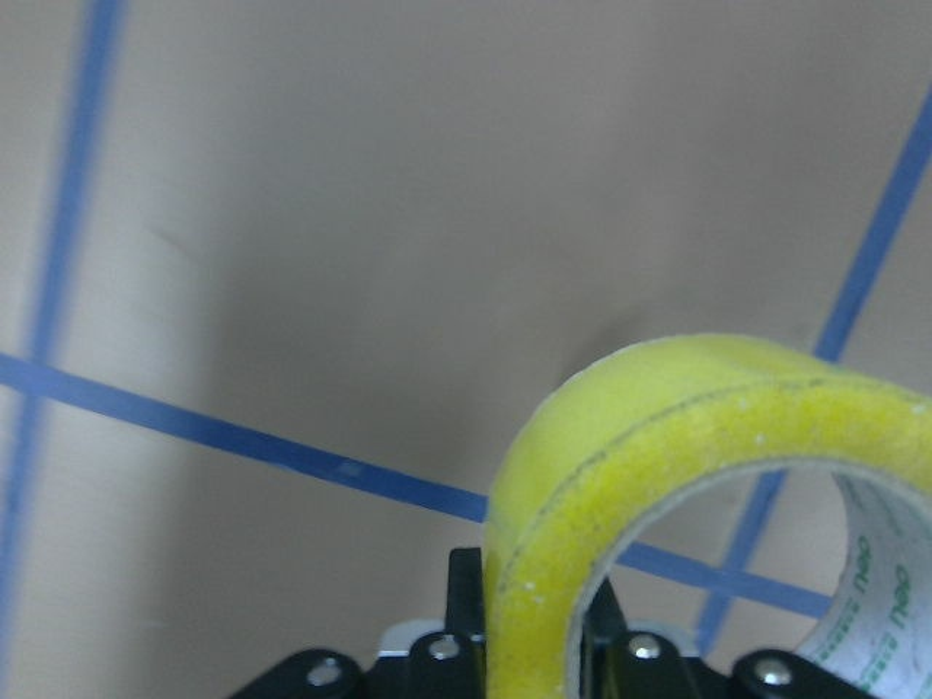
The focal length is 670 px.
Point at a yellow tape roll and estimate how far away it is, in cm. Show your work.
Location: (674, 414)
Edge pixels: (486, 579), (877, 380)
Apparent size = √((877 - 486)² + (579 - 380)²) = 439 px
Physical size ≈ 8.2 cm
Depth = focal length × physical size / apparent size = 670 × 8.2 / 439 = 12.5 cm
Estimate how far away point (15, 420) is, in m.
0.250
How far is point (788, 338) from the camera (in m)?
0.250
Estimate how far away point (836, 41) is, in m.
0.228
